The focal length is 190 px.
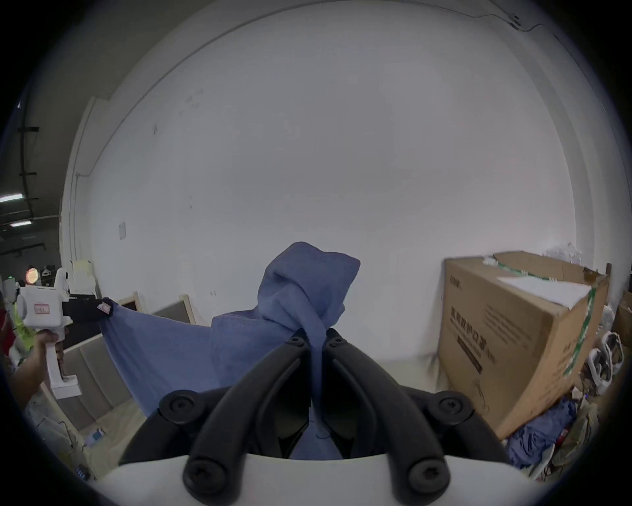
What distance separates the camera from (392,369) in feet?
2.421

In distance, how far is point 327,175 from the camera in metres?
0.786

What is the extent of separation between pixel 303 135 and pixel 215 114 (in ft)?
2.222

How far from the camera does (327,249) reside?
2.734ft

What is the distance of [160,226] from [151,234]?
17.5 cm

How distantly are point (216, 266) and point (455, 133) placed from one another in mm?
1452

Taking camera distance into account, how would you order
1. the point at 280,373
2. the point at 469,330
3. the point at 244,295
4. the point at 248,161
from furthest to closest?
1. the point at 244,295
2. the point at 248,161
3. the point at 469,330
4. the point at 280,373

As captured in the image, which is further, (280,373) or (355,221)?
(355,221)

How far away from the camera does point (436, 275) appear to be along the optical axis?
739 mm

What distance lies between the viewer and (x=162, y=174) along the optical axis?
102.1 cm

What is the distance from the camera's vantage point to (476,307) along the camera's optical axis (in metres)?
0.455

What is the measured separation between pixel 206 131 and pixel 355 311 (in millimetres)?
1375

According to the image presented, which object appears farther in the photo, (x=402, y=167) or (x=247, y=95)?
(x=247, y=95)

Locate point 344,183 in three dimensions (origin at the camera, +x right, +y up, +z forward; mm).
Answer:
(124, 306, 776)

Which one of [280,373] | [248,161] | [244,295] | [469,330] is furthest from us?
[244,295]

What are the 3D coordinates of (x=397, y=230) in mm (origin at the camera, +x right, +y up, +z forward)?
(350, 100, 754)

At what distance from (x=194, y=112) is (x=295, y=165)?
0.992 m

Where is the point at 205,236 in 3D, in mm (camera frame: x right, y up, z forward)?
(-651, 102, 978)

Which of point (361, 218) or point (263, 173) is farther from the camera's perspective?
point (263, 173)

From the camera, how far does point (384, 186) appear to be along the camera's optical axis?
0.739 m

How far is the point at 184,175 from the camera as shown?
96.8cm

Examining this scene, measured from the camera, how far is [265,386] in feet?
0.188

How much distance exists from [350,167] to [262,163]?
0.431 m
